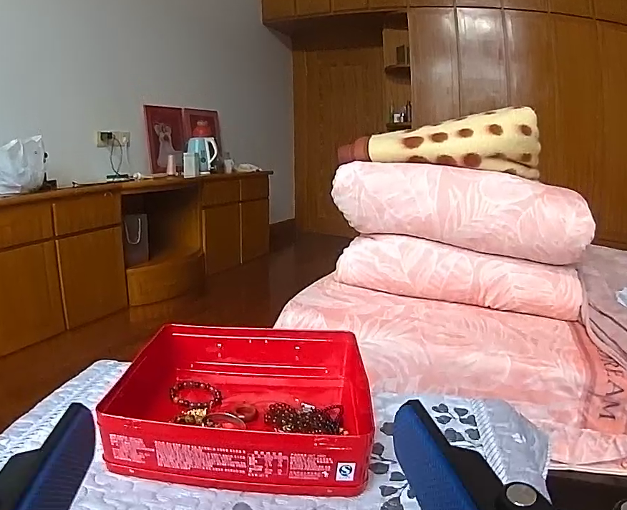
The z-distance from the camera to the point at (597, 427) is 68.3 centimeters.
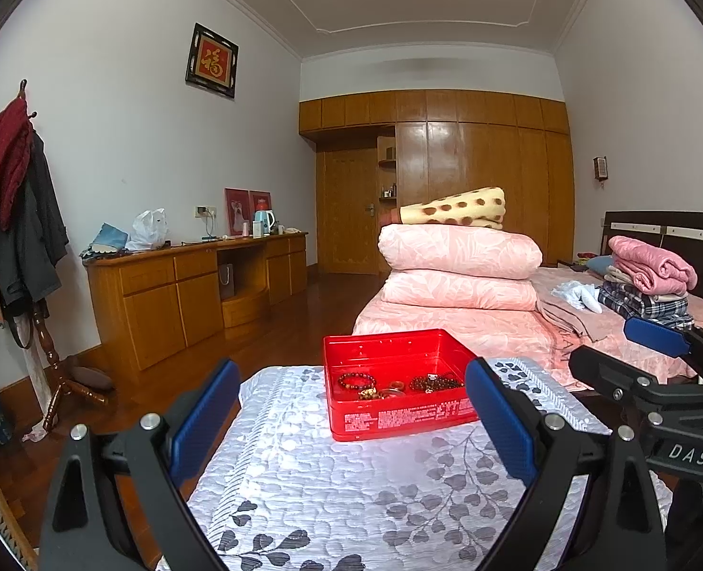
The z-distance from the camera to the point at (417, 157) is 327.5 centimeters.
